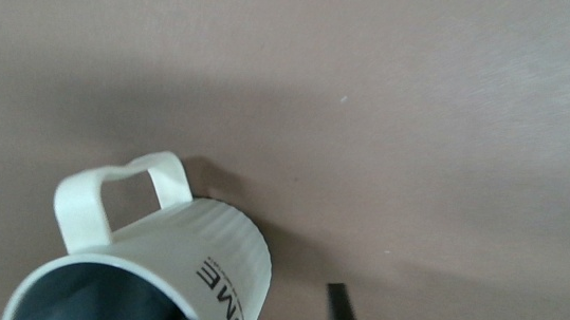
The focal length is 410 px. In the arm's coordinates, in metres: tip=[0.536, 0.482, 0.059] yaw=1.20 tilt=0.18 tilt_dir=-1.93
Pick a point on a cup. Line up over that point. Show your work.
Cup: at (196, 257)
Where the gripper would land: (292, 250)
Offset right in the picture ≈ -0.024 m
Offset up in the picture ≈ 0.023 m
Picture right, in the arm's axes = (cos(yaw), sin(yaw)) = (cos(1.20), sin(1.20)) = (0.362, 0.932)
Picture up, in the arm's axes = (-sin(yaw), cos(yaw)) = (-0.932, 0.362)
Move = offset right × picture right + offset up × picture up = -0.024 × (0.362, 0.932) + 0.023 × (-0.932, 0.362) = (-0.030, -0.014) m
New position = tip + move = (0.536, 0.482) + (-0.030, -0.014) = (0.506, 0.468) m
Distance to move = √((-0.030)² + (-0.014)²) = 0.033 m
Lined up to begin with (within 0.02 m)? 0.033 ≥ 0.02, so no
